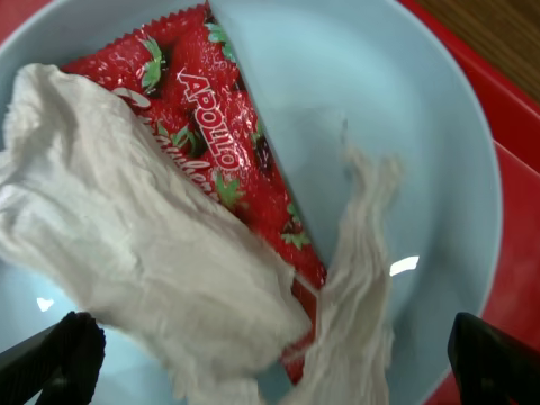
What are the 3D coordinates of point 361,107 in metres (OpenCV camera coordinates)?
(0.033, -0.034, 0.131)

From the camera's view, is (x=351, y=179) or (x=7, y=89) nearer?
(x=7, y=89)

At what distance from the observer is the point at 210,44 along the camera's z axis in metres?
0.12

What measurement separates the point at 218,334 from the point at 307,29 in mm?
107

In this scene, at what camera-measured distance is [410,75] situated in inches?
4.84

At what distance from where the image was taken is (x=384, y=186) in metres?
0.14

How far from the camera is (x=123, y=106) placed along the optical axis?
116mm

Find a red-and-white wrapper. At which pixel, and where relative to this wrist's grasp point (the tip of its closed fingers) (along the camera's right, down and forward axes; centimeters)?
[219,134], offset (-1.8, -5.7, 3.0)

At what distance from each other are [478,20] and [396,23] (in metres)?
0.05

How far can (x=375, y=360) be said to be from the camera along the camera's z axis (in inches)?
5.50

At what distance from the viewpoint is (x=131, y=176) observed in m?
0.12

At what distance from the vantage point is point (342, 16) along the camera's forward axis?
0.385ft

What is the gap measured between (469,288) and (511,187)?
51mm

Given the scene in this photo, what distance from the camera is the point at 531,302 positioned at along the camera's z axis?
0.566 ft

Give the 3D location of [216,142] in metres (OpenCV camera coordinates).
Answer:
(-0.018, -0.021, 0.125)

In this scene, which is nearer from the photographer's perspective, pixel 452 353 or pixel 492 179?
pixel 452 353

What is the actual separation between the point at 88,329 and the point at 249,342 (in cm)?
5.2

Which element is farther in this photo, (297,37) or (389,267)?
(389,267)

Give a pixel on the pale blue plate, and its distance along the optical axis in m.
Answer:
[410, 124], 0.130 m
